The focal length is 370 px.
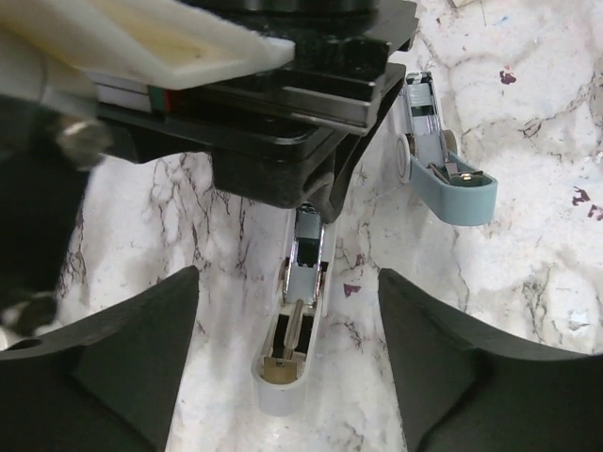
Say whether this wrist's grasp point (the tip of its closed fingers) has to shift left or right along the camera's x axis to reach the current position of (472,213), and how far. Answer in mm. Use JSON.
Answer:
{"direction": "right", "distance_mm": 70}

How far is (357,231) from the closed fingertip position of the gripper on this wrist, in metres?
0.07

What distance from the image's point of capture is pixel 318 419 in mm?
195

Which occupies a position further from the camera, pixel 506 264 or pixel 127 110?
pixel 506 264

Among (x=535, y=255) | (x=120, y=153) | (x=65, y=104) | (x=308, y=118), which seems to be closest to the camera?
(x=65, y=104)

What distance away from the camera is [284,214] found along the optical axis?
21.1 cm

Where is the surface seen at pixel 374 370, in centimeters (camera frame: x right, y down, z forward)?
(3.7, 7.5, 19.7)

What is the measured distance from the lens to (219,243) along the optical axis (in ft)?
0.69

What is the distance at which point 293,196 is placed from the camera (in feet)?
0.26

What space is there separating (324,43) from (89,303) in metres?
0.21

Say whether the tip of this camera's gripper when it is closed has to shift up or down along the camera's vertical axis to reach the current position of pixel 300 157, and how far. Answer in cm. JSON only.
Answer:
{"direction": "up", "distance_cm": 3.3}

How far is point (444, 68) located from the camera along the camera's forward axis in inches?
8.53

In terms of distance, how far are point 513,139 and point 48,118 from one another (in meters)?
0.23

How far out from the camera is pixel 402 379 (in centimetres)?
11.6

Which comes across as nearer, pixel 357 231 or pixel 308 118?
pixel 308 118

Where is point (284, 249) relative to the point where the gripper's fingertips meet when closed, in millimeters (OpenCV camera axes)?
(-5, -8, 59)

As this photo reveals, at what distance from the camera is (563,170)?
8.04 inches

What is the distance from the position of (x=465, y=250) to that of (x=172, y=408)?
16.2 centimetres

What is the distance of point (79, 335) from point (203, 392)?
0.14 meters

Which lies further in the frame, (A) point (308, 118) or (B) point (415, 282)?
(B) point (415, 282)

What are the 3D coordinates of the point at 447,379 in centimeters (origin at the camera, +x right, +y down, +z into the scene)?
(3.1, 3.3, 8.1)

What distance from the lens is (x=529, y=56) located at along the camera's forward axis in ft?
0.70

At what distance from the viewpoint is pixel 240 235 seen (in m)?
0.21

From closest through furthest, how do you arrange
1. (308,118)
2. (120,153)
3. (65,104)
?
1. (65,104)
2. (308,118)
3. (120,153)

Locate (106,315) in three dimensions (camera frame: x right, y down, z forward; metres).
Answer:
(-0.051, 0.022, 0.094)

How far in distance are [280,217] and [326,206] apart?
0.06 metres

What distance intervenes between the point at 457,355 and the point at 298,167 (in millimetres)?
50
